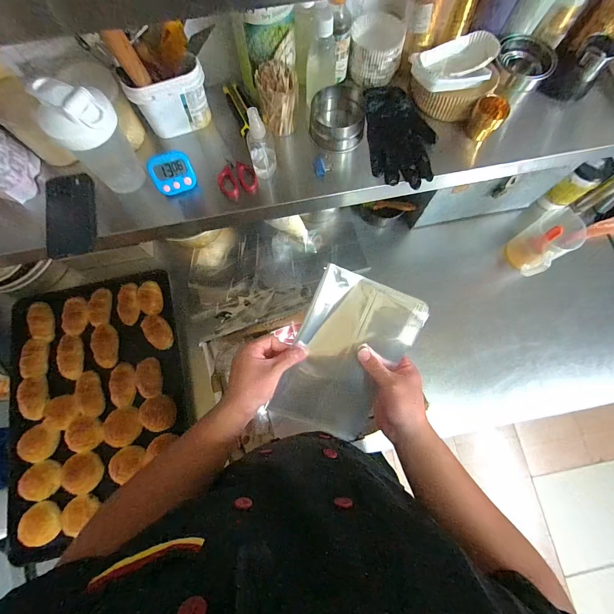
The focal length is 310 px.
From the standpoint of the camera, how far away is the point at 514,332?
0.791 metres

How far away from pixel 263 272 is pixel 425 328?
446 millimetres

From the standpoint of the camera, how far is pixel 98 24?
0.262 metres

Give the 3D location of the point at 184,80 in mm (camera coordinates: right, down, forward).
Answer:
(-196, -362, 495)

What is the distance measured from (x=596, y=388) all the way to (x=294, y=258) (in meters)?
0.827

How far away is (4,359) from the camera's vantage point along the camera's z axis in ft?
2.440

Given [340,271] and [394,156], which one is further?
[394,156]

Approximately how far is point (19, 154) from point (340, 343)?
0.622 m

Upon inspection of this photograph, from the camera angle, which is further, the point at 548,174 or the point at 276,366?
the point at 548,174

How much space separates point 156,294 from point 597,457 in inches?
79.40

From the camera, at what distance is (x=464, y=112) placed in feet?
1.900

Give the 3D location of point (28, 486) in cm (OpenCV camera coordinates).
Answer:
(-60.3, 38.7, 67.0)

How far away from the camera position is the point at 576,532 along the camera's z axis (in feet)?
4.671

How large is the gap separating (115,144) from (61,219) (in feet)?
0.596

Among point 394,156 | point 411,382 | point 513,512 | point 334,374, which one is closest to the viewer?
point 411,382

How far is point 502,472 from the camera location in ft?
4.610

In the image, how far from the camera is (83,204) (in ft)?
1.779

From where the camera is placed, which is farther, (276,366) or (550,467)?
(550,467)

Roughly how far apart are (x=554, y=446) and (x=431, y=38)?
5.556 ft

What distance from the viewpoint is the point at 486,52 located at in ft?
1.872

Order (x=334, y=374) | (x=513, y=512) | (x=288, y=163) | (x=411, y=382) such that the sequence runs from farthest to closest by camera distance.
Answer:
(x=513, y=512)
(x=288, y=163)
(x=334, y=374)
(x=411, y=382)

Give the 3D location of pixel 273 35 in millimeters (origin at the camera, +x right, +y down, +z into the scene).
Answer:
(-52, -423, 483)

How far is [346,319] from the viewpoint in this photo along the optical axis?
463mm
